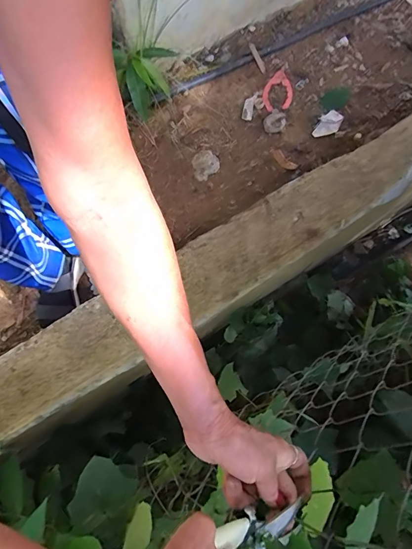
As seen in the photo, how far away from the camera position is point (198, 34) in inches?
45.32

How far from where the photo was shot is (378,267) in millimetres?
1303

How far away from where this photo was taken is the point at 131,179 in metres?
0.264

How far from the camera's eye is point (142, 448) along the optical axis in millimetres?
880

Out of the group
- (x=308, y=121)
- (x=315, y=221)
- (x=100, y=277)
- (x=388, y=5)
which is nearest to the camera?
(x=100, y=277)

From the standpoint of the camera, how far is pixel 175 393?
1.029ft

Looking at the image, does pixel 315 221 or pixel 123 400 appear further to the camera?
pixel 123 400

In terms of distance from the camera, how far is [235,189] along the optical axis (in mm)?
1046

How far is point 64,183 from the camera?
0.246m

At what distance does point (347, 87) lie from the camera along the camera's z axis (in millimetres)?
1175

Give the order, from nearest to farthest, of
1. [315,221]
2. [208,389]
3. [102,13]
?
[102,13] → [208,389] → [315,221]

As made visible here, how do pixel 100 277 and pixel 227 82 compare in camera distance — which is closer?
pixel 100 277

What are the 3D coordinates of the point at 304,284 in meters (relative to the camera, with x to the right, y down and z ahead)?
(0.320, 0.033, 1.229)

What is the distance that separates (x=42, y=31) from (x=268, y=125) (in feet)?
3.305

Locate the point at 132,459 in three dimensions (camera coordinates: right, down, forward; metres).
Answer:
(-0.165, 0.415, 0.842)

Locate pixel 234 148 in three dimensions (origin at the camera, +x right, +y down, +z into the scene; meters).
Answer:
(0.081, -0.360, 1.080)

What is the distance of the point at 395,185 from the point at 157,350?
2.647ft

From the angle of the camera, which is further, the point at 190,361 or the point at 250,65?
the point at 250,65

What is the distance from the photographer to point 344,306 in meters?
1.217

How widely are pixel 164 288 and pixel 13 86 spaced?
162mm

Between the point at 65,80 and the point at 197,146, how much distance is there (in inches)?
35.67

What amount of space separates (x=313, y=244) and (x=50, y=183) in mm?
675

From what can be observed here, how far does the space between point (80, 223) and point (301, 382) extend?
0.577 meters
